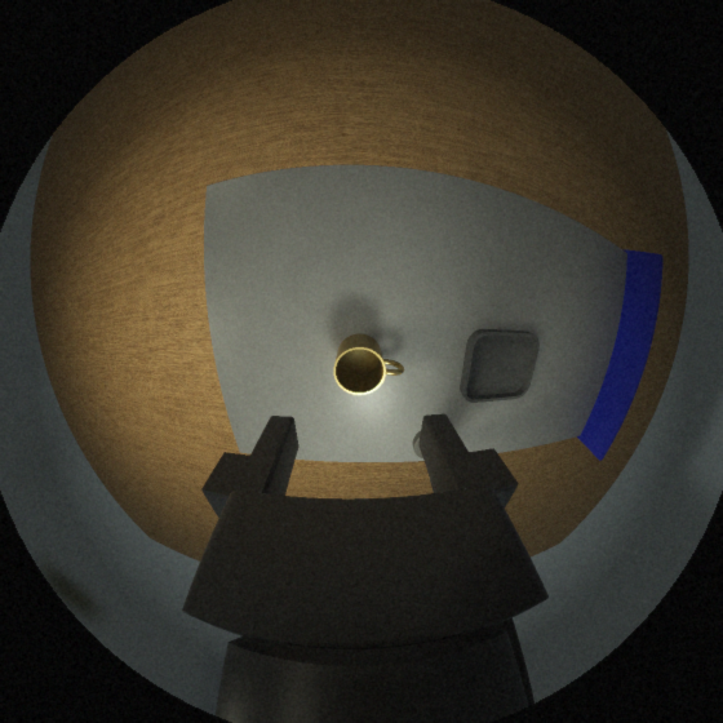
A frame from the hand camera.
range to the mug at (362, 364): 445 mm.
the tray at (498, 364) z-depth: 450 mm.
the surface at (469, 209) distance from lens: 340 mm.
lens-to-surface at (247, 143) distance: 723 mm.
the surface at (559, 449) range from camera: 1489 mm.
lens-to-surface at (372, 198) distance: 337 mm.
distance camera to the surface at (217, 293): 392 mm.
